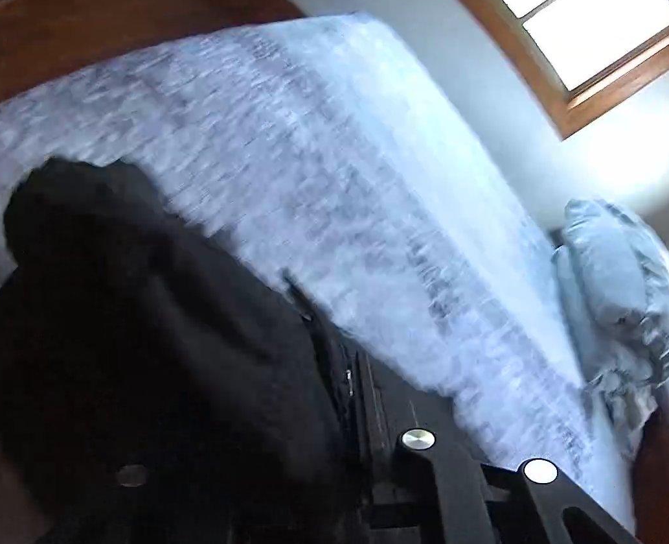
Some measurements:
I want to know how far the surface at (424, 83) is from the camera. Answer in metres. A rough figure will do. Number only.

1.28

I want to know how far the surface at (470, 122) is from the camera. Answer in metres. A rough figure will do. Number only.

1.95

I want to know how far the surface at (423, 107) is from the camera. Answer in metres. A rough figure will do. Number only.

1.10

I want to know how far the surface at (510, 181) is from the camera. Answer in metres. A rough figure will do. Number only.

2.08

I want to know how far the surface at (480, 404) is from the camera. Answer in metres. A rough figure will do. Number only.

0.53

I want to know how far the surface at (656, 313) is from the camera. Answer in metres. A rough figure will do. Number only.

1.01

